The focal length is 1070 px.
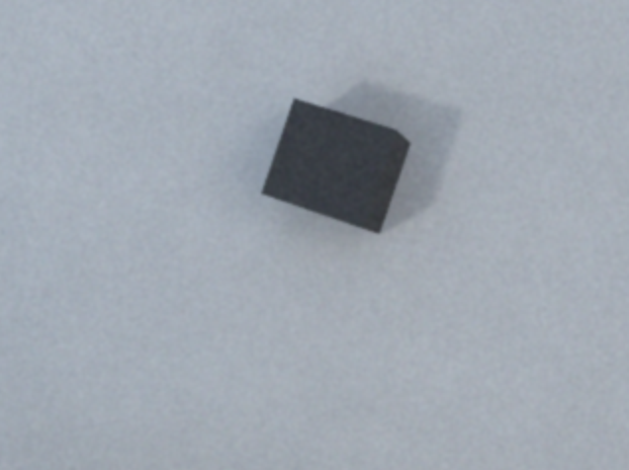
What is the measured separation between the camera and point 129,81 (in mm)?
267

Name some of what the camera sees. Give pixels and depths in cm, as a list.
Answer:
- block (337, 164): 23.2 cm

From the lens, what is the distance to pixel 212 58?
0.860 feet

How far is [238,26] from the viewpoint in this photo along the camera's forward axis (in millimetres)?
261

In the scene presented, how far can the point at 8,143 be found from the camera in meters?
0.274
